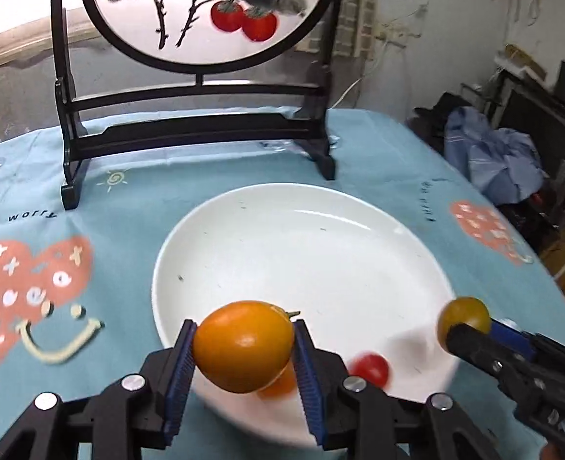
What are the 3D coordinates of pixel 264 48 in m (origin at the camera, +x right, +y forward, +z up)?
(-0.014, 0.316, 0.221)

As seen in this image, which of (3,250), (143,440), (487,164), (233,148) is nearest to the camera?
(143,440)

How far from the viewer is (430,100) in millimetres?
1189

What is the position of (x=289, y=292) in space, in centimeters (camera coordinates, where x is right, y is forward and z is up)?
(0.6, 24.9, -5.2)

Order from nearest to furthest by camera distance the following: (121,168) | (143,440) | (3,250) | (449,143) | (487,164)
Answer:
(143,440) → (3,250) → (121,168) → (487,164) → (449,143)

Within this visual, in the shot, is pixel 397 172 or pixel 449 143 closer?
pixel 397 172

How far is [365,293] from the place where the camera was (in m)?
0.26

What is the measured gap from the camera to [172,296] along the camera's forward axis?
0.670 ft

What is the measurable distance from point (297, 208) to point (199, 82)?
0.653 feet

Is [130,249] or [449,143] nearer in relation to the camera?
[130,249]

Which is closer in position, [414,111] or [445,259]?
[445,259]

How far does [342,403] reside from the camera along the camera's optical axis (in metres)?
0.07

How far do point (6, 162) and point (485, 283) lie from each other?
71.7 cm

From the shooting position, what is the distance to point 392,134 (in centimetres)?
56.4

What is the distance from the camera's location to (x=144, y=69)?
0.78 meters

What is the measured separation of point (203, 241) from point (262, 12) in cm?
27.4

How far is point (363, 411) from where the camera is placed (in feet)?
0.20

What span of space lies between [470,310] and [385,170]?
0.33 meters

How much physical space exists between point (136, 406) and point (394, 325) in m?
0.23

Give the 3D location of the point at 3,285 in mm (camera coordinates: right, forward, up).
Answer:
(-252, 179, -46)

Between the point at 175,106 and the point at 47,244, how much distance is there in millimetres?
769

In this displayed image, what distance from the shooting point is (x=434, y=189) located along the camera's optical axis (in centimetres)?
42.0

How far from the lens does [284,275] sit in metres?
0.26
